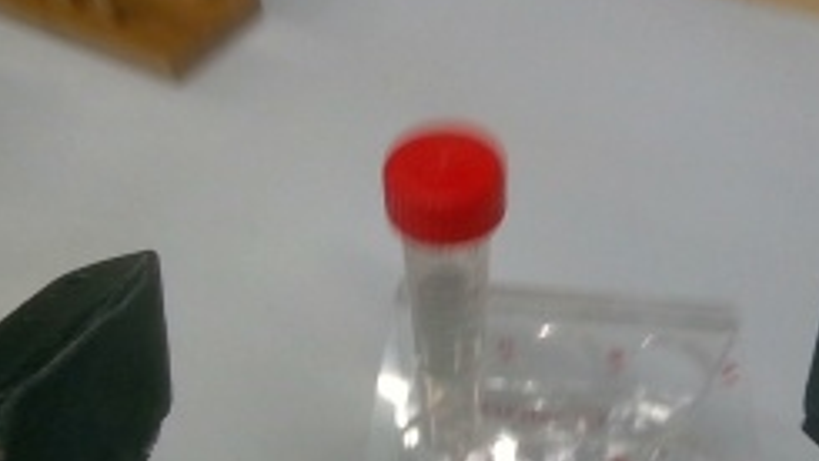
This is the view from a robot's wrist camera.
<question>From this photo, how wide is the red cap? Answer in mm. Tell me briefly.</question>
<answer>Around 19 millimeters, I'd say.</answer>
